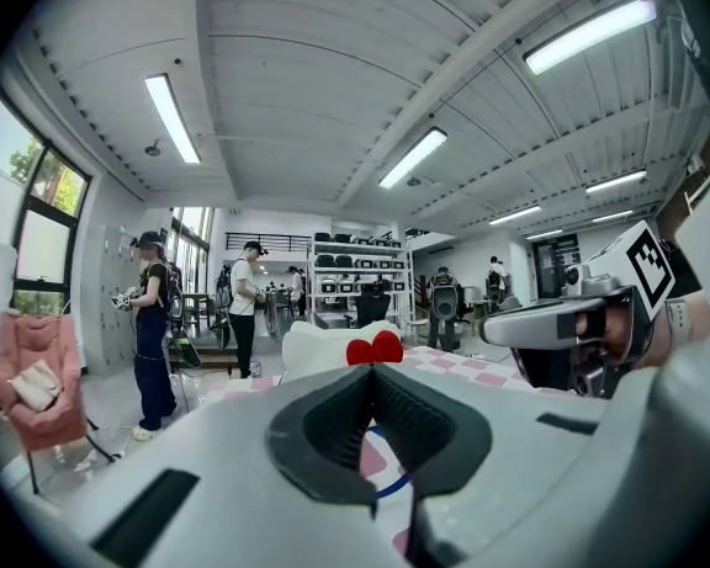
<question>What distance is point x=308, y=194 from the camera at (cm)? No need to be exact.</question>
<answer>335 centimeters</answer>
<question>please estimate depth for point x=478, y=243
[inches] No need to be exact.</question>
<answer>186 inches</answer>
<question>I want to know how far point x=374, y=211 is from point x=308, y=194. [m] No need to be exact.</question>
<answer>1.53 meters</answer>
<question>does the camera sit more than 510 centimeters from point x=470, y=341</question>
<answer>no</answer>
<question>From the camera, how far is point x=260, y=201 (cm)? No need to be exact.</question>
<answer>317 centimeters</answer>
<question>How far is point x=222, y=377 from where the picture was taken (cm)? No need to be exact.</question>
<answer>202 centimeters</answer>
